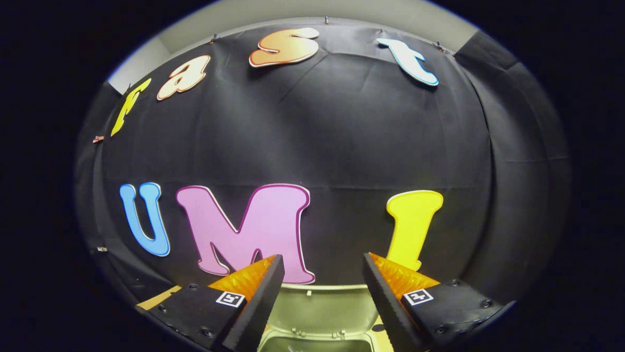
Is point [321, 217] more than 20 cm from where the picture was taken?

yes

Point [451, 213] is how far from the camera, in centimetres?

31.0 cm

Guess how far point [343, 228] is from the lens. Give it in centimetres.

32.1 cm

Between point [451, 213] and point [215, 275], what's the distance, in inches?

26.9 in

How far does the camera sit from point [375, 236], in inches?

12.6 in

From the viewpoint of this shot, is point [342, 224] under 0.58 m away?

yes

